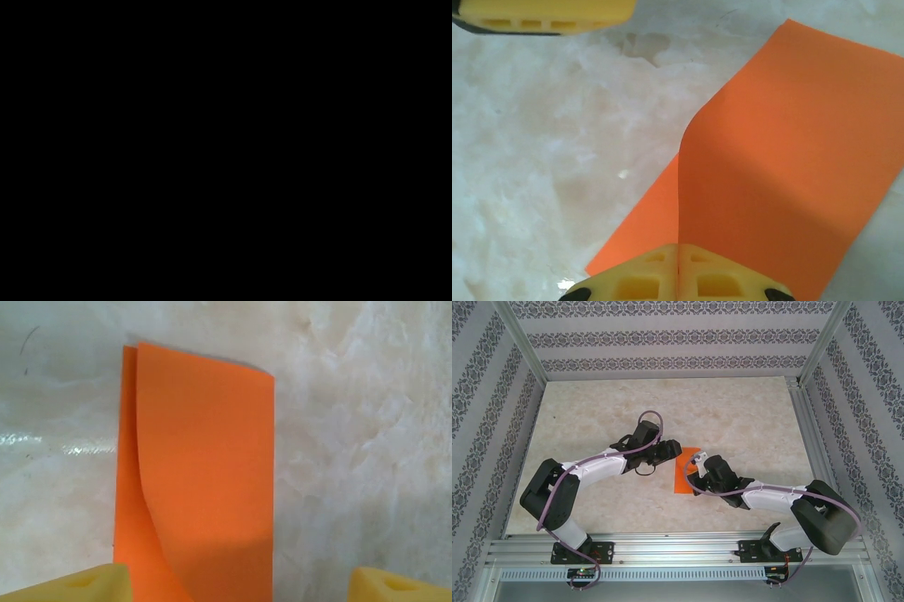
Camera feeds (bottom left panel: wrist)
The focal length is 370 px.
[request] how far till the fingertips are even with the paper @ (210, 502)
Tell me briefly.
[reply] The remaining forward travel before the fingers are even with the paper @ (210, 502) is 9 centimeters.
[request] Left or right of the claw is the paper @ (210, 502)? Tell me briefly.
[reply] To center on the paper @ (210, 502), the arm must translate left.
